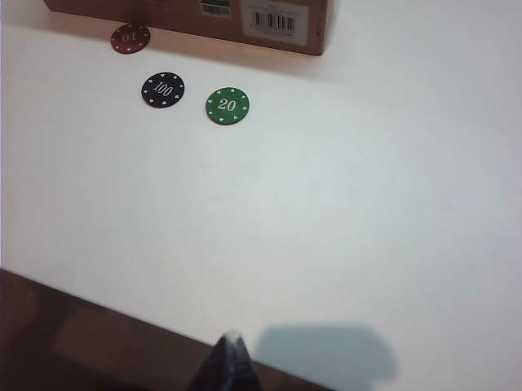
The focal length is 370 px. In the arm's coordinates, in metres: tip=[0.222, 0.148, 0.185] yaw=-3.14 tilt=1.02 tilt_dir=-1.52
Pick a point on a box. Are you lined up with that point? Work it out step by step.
Box: pixel (287, 24)
Going straight down, the gripper lands at: (270, 366)
Gap right in the image ≈ 0.012 m
Gap up in the image ≈ 0.269 m
Image right, in the arm's axes = (cos(yaw), sin(yaw)) = (cos(-3.14), sin(-3.14)) = (-1.000, -0.002)
Image up, in the arm's axes = (-sin(yaw), cos(yaw)) = (0.002, -1.000)
Move = gap right · image right + gap up · image up = 0.012 · (-1.000, -0.002) + 0.269 · (0.002, -1.000) = (-0.011, -0.269) m
New position = tip + move = (0.222, 0.148) + (-0.011, -0.269) = (0.211, -0.121) m
Length of the move = √((-0.011)² + (-0.269)²) = 0.269 m
Lined up (within 0.02 m)? 0.269 ≥ 0.02, so no
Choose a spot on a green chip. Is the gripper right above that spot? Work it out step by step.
Green chip: pixel (227, 106)
Going straight down, the gripper lands at: (270, 366)
Gap right in the image ≈ -0.041 m
Gap up in the image ≈ 0.205 m
Image right, in the arm's axes = (cos(yaw), sin(yaw)) = (cos(-3.14), sin(-3.14)) = (-1.000, -0.002)
Image up, in the arm's axes = (-sin(yaw), cos(yaw)) = (0.002, -1.000)
Move = gap right · image right + gap up · image up = -0.041 · (-1.000, -0.002) + 0.205 · (0.002, -1.000) = (0.041, -0.205) m
New position = tip + move = (0.222, 0.148) + (0.041, -0.205) = (0.263, -0.057) m
Length of the move = √(0.041² + (-0.205)²) = 0.209 m
Lined up (within 0.02 m)? 0.209 ≥ 0.02, so no
